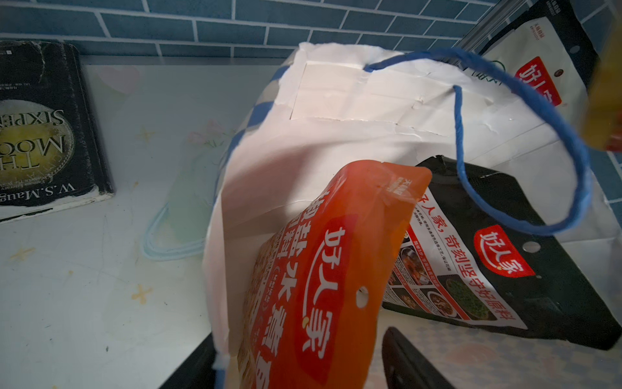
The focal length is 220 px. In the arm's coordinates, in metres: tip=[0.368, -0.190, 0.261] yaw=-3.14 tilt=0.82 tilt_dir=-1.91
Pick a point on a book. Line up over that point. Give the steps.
Book: at (55, 176)
Going straight down, the gripper lands at: (247, 295)
Error right in the picture ≈ -0.239 m
Error up in the picture ≈ 0.135 m
Picture right, in the arm's axes = (cos(yaw), sin(yaw)) = (cos(-3.14), sin(-3.14)) = (-1.000, -0.002)
Picture up, in the arm's axes = (-sin(yaw), cos(yaw)) = (0.002, -1.000)
Move = error right · picture right + error up · picture up = -0.239 · (-1.000, -0.002) + 0.135 · (0.002, -1.000) = (0.239, -0.135) m
Target = tip + move = (0.368, -0.190) + (0.239, -0.135) = (0.607, -0.325) m
Length of the move = √(0.239² + (-0.135)²) = 0.274 m
Lined up before the move (within 0.02 m)? 0.274 ≥ 0.02, so no
